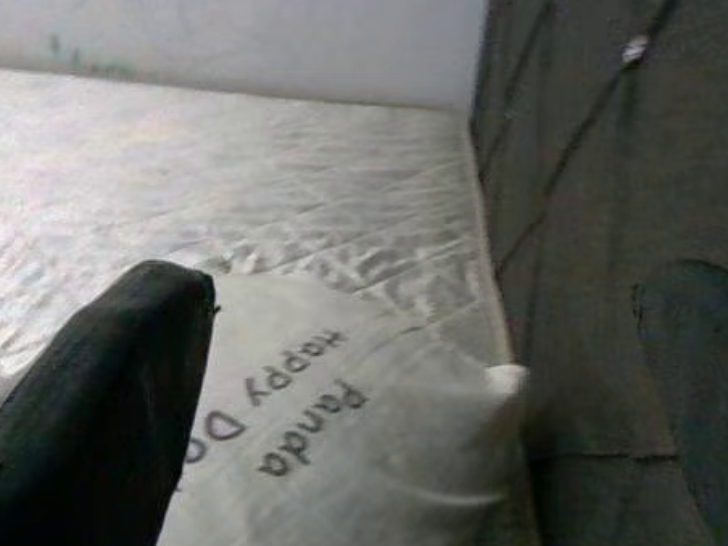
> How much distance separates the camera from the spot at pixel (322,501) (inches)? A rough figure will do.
14 inches
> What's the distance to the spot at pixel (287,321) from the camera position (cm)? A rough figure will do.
46 centimeters
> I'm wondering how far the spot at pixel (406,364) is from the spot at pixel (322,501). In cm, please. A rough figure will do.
12 centimeters
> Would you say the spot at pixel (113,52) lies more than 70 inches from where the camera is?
no
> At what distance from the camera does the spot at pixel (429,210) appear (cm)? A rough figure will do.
91 centimeters
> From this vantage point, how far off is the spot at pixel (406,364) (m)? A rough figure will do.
0.45 meters
